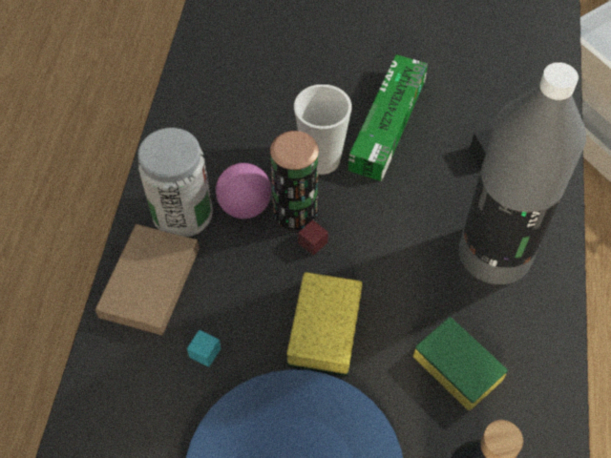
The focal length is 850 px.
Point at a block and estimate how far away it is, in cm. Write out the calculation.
Pixel: (312, 238)
Opposite edges: (303, 228), (322, 246)
Span in the image = sqrt((322 - 303)^2 + (246 - 228)^2) = 26 px
Actual span: about 3.2 cm
Distance = focal length * actual span / span in the image = 850 * 3.2 / 26 = 104.6 cm
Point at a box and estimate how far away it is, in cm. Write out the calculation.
Pixel: (148, 280)
Opposite edges: (128, 324), (167, 232)
Span in the image = sqrt((167 - 128)^2 + (324 - 232)^2) = 100 px
Actual span: about 12.2 cm
Distance = focal length * actual span / span in the image = 850 * 12.2 / 100 = 103.7 cm
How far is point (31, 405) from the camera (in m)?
1.678
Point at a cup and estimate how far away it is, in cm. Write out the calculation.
Pixel: (324, 113)
Opposite edges: (322, 85), (322, 174)
Span in the image = 174 - 85 = 89 px
Actual span: about 11.5 cm
Distance = focal length * actual span / span in the image = 850 * 11.5 / 89 = 109.8 cm
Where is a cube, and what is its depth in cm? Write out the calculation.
Pixel: (203, 348)
Opposite edges: (196, 360), (211, 336)
Span in the image = sqrt((211 - 196)^2 + (360 - 336)^2) = 28 px
Actual span: about 3.0 cm
Distance = focal length * actual span / span in the image = 850 * 3.0 / 28 = 91.1 cm
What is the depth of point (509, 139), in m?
0.813
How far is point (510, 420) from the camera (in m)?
0.916
